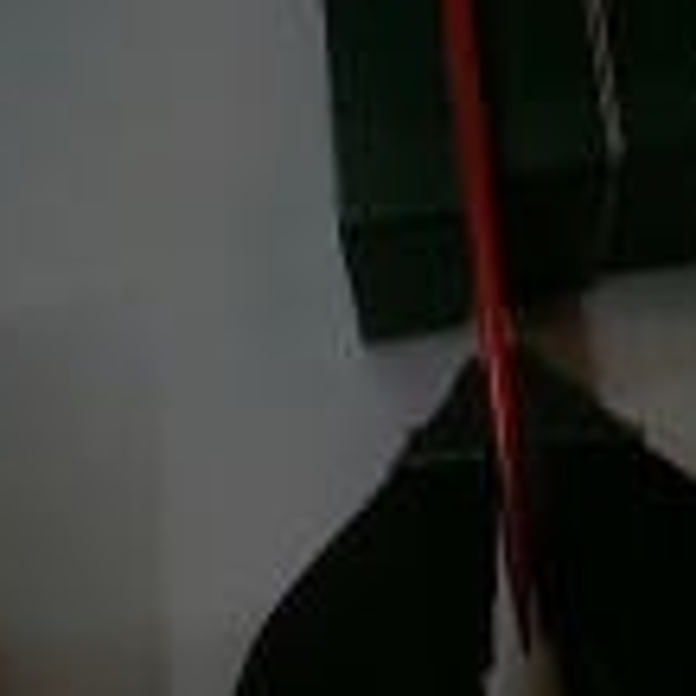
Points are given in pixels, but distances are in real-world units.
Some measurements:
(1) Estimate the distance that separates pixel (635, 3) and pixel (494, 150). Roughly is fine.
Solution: About 28 millimetres.
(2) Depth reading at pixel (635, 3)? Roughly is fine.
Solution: About 140 millimetres.
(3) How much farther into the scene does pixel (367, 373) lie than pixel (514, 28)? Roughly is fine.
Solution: About 29 millimetres.
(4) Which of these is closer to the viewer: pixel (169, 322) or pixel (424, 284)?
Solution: Pixel (424, 284).
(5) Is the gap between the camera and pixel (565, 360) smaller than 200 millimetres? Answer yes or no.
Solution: Yes.
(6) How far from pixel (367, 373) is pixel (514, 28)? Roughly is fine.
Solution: About 52 millimetres.
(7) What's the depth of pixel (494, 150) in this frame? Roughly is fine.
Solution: About 137 millimetres.
